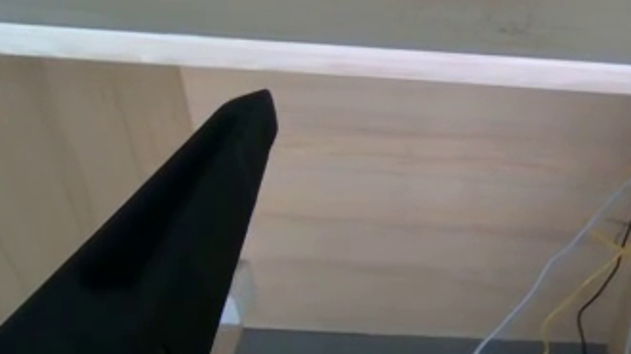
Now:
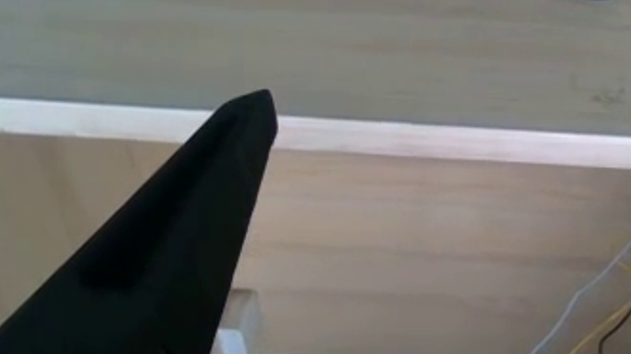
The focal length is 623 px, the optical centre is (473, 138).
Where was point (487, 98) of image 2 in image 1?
[409, 28]
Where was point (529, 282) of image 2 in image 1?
[507, 253]
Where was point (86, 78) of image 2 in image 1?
[67, 10]
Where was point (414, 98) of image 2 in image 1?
[346, 27]
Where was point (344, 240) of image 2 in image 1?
[330, 211]
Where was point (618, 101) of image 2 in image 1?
[525, 33]
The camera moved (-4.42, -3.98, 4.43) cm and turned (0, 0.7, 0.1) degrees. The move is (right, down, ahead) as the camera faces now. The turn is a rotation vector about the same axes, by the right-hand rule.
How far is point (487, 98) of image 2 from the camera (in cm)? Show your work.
In image 1: (409, 28)
Lens distortion: small
Corrected for the turn = (409, 28) rotated by (0, -0.7, -0.1) degrees = (401, 28)
Parallax in x = 401 - 487 = -86 px
Pixels from centre = 401 - 473 = -72 px
Depth = (focal length * move right - pixels from centre * move ahead) / parallax = (623 * (-4.42) - (-72) * 4.43) / (-86) = (-2753.66 - (-318.96)) / (-86) = -2434.7 / (-86) = 28.3 cm
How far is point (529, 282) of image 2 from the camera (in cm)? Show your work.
In image 1: (507, 253)
Lens distortion: small
Corrected for the turn = (507, 253) rotated by (0, -0.7, -0.1) degrees = (500, 253)
Parallax in x = 500 - 529 = -29 px
Pixels from centre = 500 - 473 = 27 px
Depth = (focal length * move right - pixels from centre * move ahead) / parallax = (623 * (-4.42) - 27 * 4.43) / (-29) = (-2753.66 - 119.61) / (-29) = -2873.27 / (-29) = 99.1 cm
